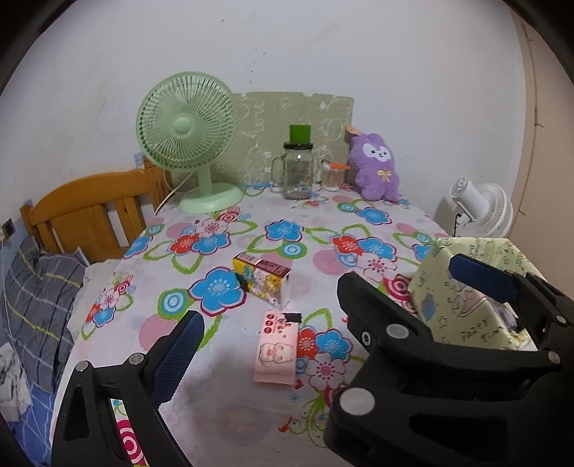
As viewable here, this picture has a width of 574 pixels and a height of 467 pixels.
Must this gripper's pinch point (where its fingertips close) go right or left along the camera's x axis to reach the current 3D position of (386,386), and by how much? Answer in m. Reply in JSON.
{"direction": "right", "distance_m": 0.025}

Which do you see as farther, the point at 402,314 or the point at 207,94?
the point at 207,94

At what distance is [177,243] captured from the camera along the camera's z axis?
0.38 m

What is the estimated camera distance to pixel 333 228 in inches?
16.79

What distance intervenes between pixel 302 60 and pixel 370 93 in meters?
0.23

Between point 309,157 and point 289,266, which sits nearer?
point 289,266

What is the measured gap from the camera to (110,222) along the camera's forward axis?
24.21 inches

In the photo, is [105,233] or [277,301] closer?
[277,301]

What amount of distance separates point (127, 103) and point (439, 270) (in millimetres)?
831

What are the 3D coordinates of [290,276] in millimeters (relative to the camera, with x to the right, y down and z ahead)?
(1, 36, 311)

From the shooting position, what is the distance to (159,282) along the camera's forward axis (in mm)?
291

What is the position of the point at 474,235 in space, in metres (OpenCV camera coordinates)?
(0.669, -0.057, 0.590)

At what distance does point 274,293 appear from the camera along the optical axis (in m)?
0.25

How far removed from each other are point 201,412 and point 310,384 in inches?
4.27

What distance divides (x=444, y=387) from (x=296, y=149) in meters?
0.51

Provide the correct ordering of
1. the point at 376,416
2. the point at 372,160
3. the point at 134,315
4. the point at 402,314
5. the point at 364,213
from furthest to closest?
1. the point at 372,160
2. the point at 364,213
3. the point at 134,315
4. the point at 402,314
5. the point at 376,416

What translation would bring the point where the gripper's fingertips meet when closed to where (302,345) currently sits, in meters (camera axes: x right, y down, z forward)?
(0.014, 0.066, 0.091)

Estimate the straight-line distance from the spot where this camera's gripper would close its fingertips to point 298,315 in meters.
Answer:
0.12

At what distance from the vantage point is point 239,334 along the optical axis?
0.23m

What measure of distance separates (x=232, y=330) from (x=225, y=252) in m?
0.16

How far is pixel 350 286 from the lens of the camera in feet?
0.30

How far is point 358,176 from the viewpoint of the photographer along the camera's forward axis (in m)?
0.56

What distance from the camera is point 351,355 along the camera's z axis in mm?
209

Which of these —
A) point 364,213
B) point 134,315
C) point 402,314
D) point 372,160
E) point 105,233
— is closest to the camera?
point 402,314

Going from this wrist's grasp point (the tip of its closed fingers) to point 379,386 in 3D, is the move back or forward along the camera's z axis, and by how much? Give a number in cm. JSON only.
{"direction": "back", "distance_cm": 8.6}

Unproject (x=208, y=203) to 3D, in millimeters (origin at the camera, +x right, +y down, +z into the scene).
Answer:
(-187, -110, 481)

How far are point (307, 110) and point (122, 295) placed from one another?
0.62 meters
